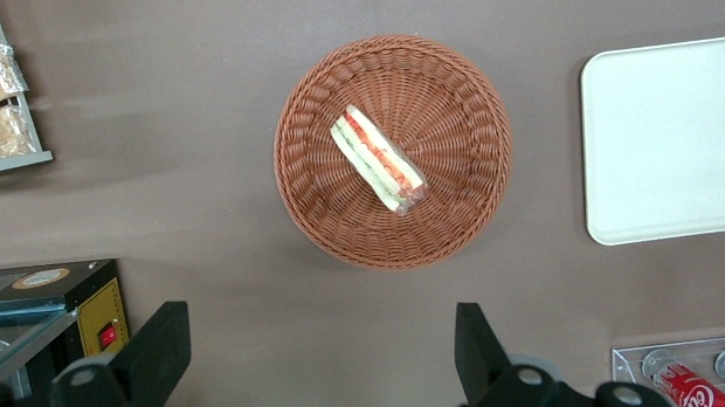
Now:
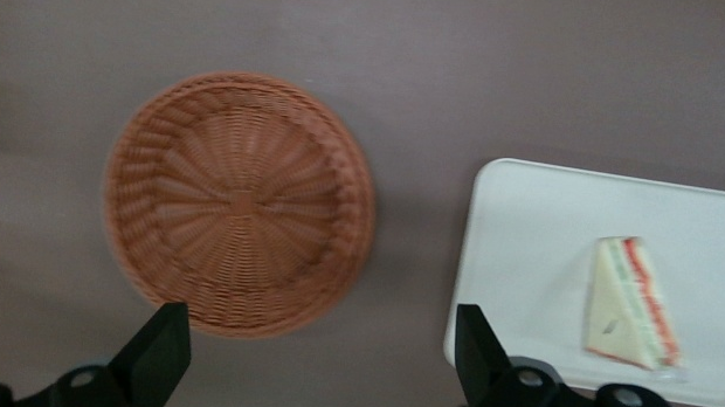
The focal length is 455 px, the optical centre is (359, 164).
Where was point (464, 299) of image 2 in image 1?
[594, 185]
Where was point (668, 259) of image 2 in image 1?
out of view
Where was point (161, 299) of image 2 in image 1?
[348, 253]
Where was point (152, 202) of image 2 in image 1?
[311, 175]
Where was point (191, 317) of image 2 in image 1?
[375, 260]
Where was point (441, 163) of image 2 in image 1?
[546, 73]
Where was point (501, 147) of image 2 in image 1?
[592, 45]
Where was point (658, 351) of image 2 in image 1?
out of view
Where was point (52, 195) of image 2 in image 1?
[218, 196]
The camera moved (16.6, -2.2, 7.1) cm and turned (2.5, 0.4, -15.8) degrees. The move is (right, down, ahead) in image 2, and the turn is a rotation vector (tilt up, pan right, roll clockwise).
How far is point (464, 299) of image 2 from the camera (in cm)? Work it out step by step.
Match in image 1: (594, 185)
Lens distortion: small
Without the rotation = (594, 185) rotated by (-2.5, -0.4, 15.8) degrees = (574, 268)
Disparity in x = 574 − 464 = 110 px
Pixels from centre = 574 − 359 = 215 px
Depth = (focal length × move right − pixels from centre × move ahead) / disparity = (455 × 16.6 − 215 × 7.1) / 110 = (7553 − 1526.5) / 110 = 6026.5 / 110 = 54.8 cm
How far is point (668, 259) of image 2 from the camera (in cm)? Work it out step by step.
Match in image 1: out of view, so can't triangulate
Depth ≈ 53.4 cm
